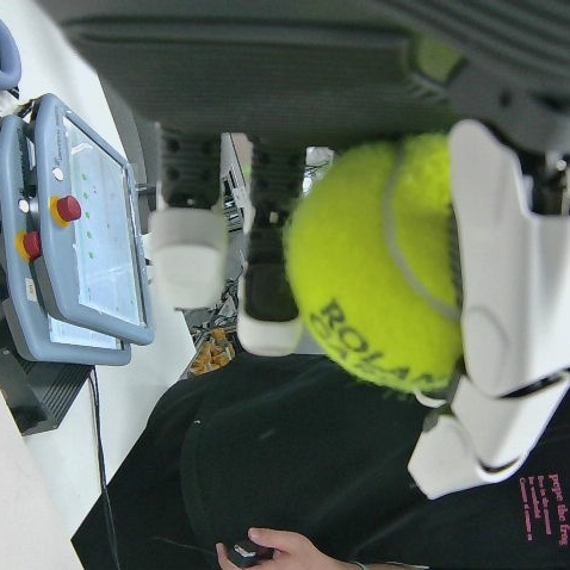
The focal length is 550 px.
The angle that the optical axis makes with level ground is 7 degrees.
